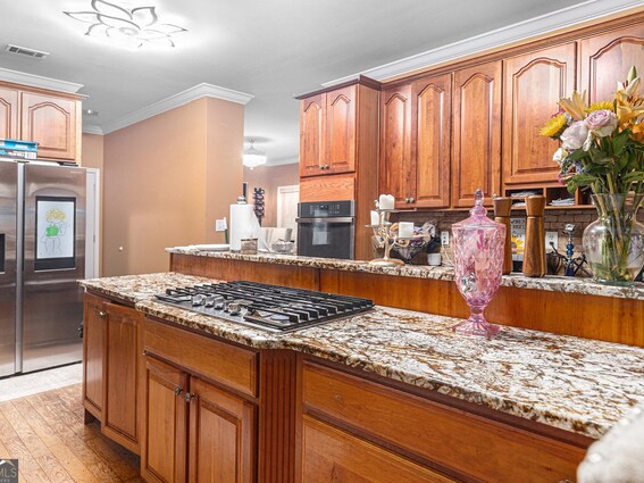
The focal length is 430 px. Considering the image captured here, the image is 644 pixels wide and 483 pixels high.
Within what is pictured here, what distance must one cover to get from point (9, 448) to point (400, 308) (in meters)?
2.29

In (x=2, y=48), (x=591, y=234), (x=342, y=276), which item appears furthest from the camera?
(x=2, y=48)

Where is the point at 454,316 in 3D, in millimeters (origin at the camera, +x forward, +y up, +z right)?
(1564, -273, 483)

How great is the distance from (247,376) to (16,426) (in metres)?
2.20

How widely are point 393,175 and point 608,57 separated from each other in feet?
5.58

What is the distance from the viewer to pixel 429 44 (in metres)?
3.54

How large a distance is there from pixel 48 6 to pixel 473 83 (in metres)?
3.09

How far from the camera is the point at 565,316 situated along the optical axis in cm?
134

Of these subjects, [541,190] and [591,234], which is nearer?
[591,234]

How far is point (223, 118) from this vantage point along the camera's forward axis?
4.61 metres

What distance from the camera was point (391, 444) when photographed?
1006mm

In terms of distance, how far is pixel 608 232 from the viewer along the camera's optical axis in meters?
1.28

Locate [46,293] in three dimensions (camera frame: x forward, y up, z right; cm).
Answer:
(364, -45, -240)

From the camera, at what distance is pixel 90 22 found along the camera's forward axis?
118 inches

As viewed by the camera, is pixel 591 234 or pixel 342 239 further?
pixel 342 239

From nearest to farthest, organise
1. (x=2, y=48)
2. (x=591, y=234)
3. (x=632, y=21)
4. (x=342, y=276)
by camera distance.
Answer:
(x=591, y=234)
(x=342, y=276)
(x=632, y=21)
(x=2, y=48)

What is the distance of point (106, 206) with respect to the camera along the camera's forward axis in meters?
6.07

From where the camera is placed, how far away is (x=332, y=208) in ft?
12.6

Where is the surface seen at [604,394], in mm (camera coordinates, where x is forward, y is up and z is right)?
(848, -300, 552)

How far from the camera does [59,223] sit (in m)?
3.71

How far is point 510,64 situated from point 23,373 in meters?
4.63

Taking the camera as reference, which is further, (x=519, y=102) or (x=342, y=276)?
(x=519, y=102)

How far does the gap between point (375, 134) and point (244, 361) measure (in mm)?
3033
